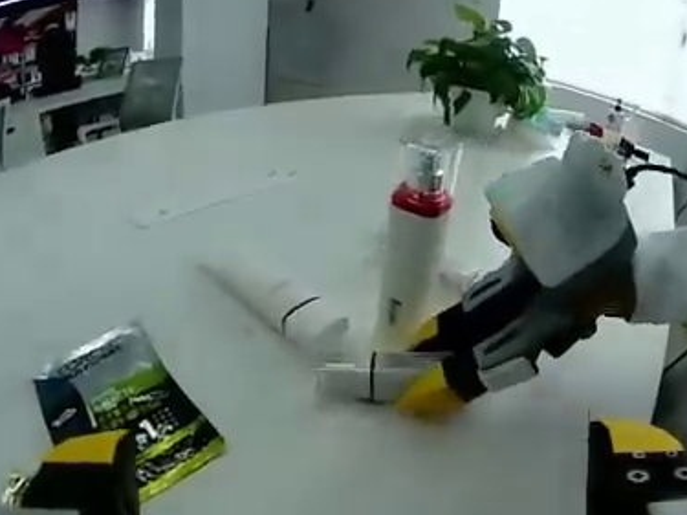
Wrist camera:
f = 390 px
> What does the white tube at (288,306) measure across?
It's about 1.7 inches across.
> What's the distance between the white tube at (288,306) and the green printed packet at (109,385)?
I get 6.4 inches.
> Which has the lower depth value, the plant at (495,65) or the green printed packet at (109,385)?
It's the green printed packet.
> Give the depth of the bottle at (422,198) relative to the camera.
10.0 inches or so.
